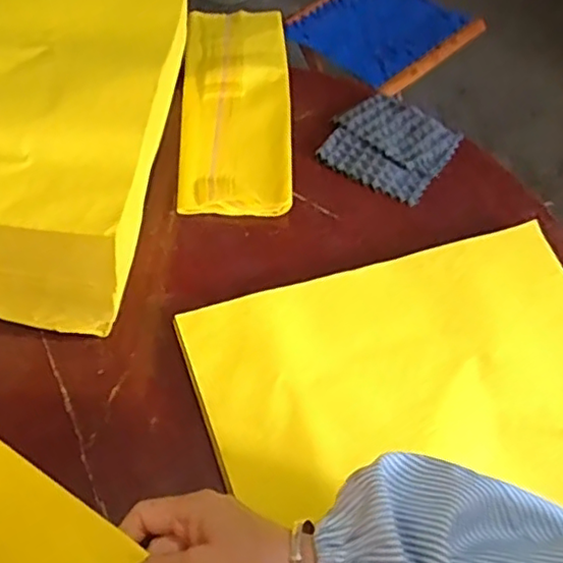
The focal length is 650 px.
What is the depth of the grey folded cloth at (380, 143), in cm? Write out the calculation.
Opposite edges: (337, 116), (438, 175)
True span ≈ 12.4 cm
Span in the image = √((438 - 337)² + (175 - 116)²) = 117 px
Distance from the camera = focal length × true span / span in the image = 650 × 12.4 / 117 = 68.9 cm
